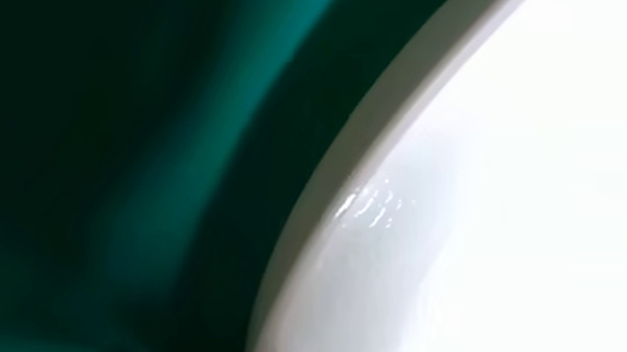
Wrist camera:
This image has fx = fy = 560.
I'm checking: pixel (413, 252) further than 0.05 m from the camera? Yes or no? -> Yes.
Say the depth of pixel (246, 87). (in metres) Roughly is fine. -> 0.07 m.
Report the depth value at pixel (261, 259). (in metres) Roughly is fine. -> 0.08 m.
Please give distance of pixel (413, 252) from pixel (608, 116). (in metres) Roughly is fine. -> 0.03 m.
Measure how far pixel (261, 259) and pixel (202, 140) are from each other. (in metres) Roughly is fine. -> 0.02 m.
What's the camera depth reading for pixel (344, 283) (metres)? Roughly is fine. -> 0.09 m.
